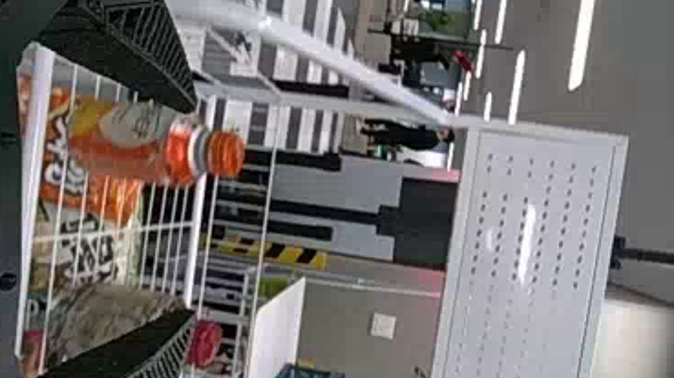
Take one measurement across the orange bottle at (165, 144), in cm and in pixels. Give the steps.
Physical size ≈ 13.3 cm
Opposite edges: (71, 131), (243, 155)
Apparent size = √((243 − 71)² + (155 − 131)²) = 174 px
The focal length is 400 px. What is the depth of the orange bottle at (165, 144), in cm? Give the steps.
Depth = focal length × physical size / apparent size = 400 × 13.3 / 174 = 30.6 cm
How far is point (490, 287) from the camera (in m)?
0.495
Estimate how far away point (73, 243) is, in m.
0.500
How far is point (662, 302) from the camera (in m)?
2.126
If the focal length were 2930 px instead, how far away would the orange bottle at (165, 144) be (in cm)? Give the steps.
Depth = focal length × physical size / apparent size = 2930 × 13.3 / 174 = 224.0 cm
